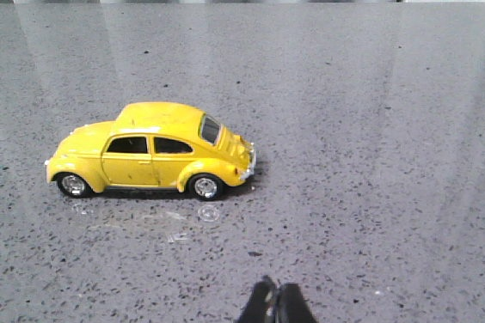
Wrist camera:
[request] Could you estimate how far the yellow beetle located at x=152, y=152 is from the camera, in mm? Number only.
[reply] 216
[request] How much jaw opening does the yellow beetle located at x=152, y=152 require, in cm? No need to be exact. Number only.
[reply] 5
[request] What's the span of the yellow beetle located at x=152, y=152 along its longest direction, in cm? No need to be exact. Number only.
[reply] 11
